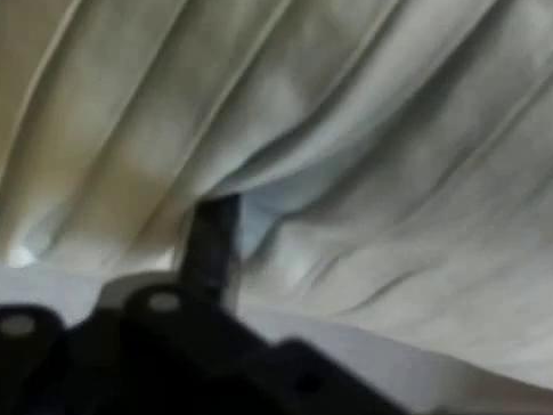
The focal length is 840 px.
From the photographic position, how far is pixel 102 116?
0.144 meters

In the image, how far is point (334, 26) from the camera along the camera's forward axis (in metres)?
0.132

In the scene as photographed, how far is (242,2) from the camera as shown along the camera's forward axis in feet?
0.431

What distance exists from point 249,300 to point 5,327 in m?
0.072

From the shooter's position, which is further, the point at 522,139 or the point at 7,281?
the point at 7,281

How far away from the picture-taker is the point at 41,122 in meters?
0.145

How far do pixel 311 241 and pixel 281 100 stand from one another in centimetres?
3.2

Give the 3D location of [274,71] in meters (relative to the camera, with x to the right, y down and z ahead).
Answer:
(0.000, -0.023, 0.138)

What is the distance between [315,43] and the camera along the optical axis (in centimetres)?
13.4

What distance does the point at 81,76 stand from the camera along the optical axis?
140 millimetres

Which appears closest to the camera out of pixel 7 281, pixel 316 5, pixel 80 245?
pixel 316 5

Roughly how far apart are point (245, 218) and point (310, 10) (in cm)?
4.4

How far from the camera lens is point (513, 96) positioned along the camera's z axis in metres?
0.140

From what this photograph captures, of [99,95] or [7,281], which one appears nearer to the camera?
[99,95]

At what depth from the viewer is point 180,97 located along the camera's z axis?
142mm

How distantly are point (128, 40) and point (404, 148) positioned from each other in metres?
0.051

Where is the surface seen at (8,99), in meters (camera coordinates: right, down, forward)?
(-0.046, -0.019, 0.143)

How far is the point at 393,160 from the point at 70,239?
6.3cm

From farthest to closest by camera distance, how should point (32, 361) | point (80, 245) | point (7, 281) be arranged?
point (7, 281)
point (80, 245)
point (32, 361)

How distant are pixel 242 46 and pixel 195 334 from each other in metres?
0.050

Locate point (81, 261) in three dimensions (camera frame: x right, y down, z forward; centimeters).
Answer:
(-3.8, 1.0, 16.5)

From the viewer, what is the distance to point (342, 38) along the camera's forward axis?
0.133 meters
